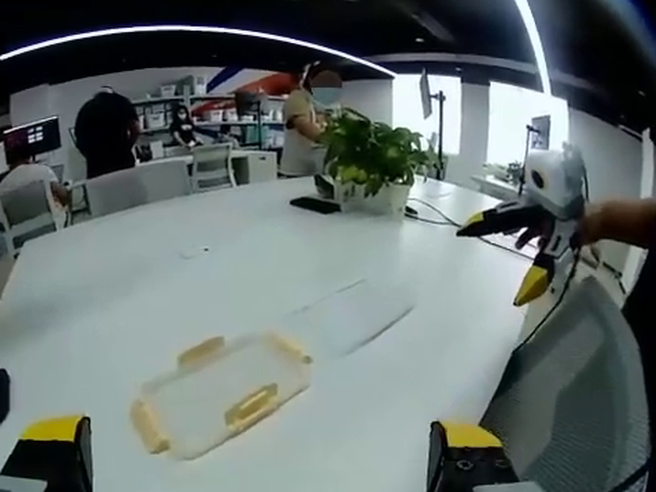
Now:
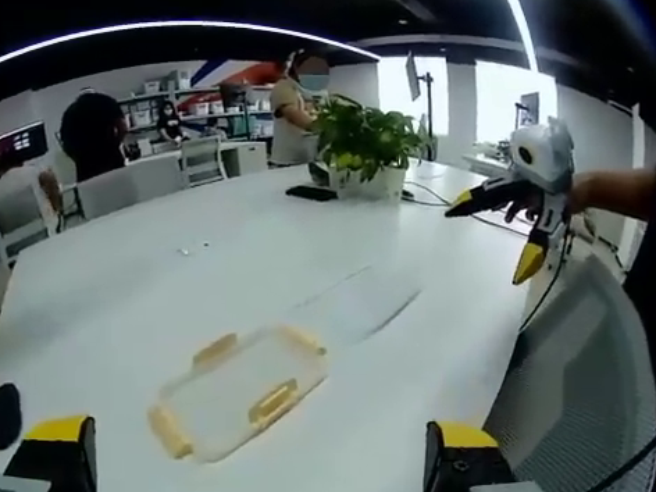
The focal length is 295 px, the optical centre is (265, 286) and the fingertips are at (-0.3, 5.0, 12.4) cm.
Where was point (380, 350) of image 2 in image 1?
[367, 363]
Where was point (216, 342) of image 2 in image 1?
[202, 343]
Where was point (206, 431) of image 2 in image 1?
[186, 429]
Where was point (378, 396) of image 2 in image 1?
[361, 408]
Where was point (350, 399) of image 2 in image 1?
[331, 409]
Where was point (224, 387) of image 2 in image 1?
[207, 387]
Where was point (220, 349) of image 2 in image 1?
[206, 350]
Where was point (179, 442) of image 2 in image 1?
[157, 438]
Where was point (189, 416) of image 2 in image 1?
[170, 414]
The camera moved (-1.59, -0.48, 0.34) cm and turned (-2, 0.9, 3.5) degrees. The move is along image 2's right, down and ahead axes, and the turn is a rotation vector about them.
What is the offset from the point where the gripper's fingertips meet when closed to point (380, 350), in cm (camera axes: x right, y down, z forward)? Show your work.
In image 1: (367, 363)
Lens distortion: small
With the camera's turn undone = (367, 363) rotated by (2, -0.9, -3.5) degrees = (365, 346)
Parallax in x = 365 - 380 = -15 px
Pixels from centre = 365 - 265 = 100 px
Depth = (focal length * move right - pixels from centre * move ahead) / parallax = (295 * (-1.59) - 100 * 0.34) / (-15) = (-469.05 - 34) / (-15) = -503.05 / (-15) = 33.5 cm
Right of the camera ~ 14.1 cm
Down from the camera ~ 7.9 cm
From the fingertips = (right, down, depth) - fingertips = (14.1, 7.9, 33.5) - (-0.3, 5.0, 12.4) = (14.4, 2.9, 21.1) cm
Between the fingers? no
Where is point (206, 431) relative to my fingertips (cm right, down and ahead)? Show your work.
In image 1: (186, 429)
Lens distortion: too large to triangulate
Depth ~ 25.5 cm
Right of the camera ~ -5.6 cm
Down from the camera ~ 13.9 cm
From the fingertips = (right, down, depth) - fingertips = (-5.6, 13.9, 25.5) - (-0.3, 5.0, 12.4) = (-5.3, 8.9, 13.1) cm
Between the fingers? no
